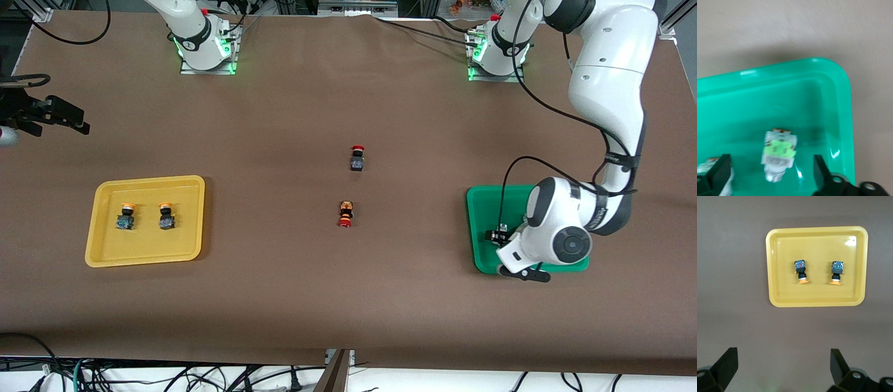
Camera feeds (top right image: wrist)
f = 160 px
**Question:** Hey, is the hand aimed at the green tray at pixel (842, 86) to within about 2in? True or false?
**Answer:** false

